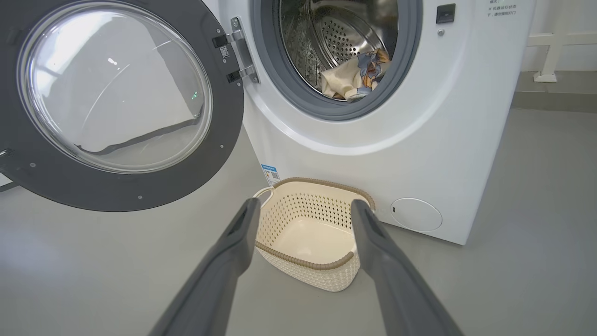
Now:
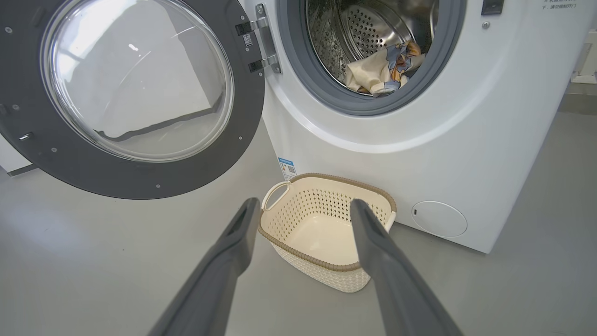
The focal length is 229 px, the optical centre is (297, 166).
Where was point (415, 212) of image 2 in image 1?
[393, 209]
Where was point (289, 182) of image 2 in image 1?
[272, 187]
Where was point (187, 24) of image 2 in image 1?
[164, 38]
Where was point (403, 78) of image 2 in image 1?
[374, 84]
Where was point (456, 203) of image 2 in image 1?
[430, 198]
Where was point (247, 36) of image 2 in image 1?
[224, 48]
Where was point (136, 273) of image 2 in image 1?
[120, 289]
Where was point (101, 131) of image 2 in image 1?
[80, 145]
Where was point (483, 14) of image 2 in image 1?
[438, 22]
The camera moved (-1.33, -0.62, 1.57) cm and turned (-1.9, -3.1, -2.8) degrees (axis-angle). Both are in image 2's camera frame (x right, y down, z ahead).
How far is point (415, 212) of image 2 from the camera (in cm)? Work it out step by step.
In image 1: (393, 209)
Lens distortion: small
Without the rotation = (393, 209) rotated by (1.9, 3.1, 2.8) degrees = (405, 207)
Disparity in x = 405 - 415 = -10 px
Pixels from centre = 405 - 297 = 108 px
Depth = (focal length * move right - pixels from centre * move ahead) / disparity = (229 * (-1.33) - 108 * 1.57) / (-10) = (-304.57 - 169.56) / (-10) = -474.13 / (-10) = 47.4 cm
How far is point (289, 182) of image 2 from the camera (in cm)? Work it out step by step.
In image 1: (272, 187)
Lens distortion: small
Without the rotation = (272, 187) rotated by (1.9, 3.1, 2.8) degrees = (284, 178)
Disparity in x = 284 - 289 = -5 px, too small to triangulate
Depth: about 57.7 cm
